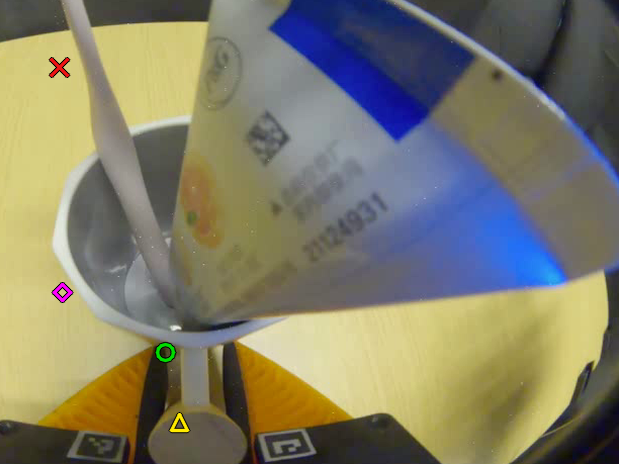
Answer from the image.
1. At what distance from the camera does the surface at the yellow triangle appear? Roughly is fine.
About 0.07m from the camera.
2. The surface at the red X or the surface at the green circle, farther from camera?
The surface at the red X is deeper.
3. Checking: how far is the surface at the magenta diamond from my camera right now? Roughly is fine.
I'd say 0.14m.
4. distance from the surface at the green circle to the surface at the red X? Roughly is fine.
They're about 0.33m apart.
